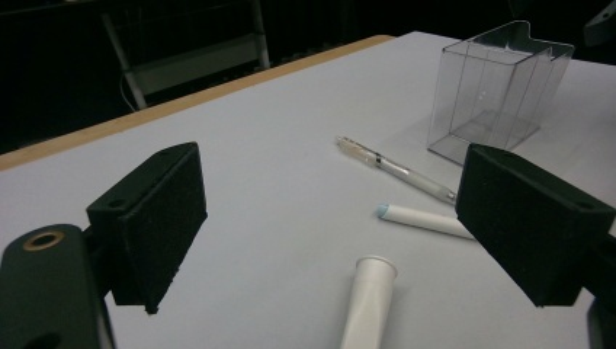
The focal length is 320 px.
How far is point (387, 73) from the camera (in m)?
0.51
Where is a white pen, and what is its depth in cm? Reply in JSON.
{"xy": [352, 149], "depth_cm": 33.2}
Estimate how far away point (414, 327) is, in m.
0.19
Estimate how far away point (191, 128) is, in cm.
41.1
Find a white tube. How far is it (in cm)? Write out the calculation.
Pixel: (377, 272)
Endpoints: (351, 300), (388, 307)
Size in pixels = sqrt((388 - 351)^2 + (307 - 300)^2) = 38 px
Actual size ≈ 2.1 cm
Depth = focal length * actual size / size in pixels = 320 * 2.1 / 38 = 17.7 cm
